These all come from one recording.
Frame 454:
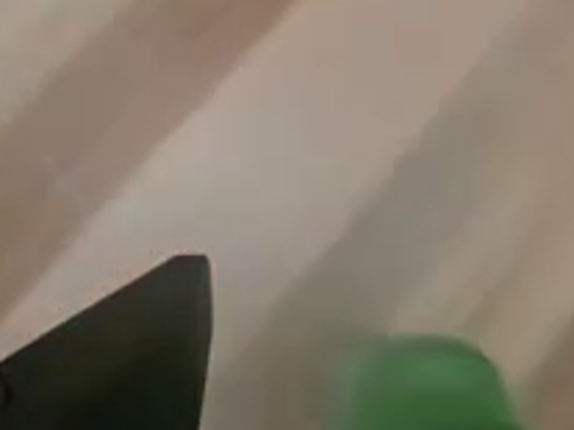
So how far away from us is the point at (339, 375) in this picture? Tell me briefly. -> Its depth is about 19.8 cm.
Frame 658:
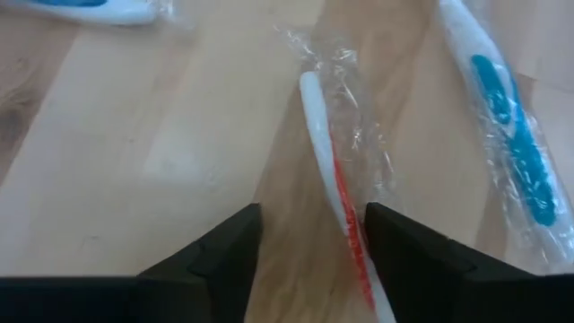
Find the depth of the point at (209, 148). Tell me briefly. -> Maybe 9.2 cm.
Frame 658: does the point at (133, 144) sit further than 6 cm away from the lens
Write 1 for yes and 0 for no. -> 1
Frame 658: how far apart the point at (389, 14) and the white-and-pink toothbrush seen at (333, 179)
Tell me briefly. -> Estimated: 6.0 cm.
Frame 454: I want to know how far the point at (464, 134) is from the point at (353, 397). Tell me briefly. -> Best guess: 6.4 cm.
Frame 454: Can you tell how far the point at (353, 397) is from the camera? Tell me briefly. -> Depth: 19.7 cm.
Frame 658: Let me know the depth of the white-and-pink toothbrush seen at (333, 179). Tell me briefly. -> I'd say 9.0 cm.
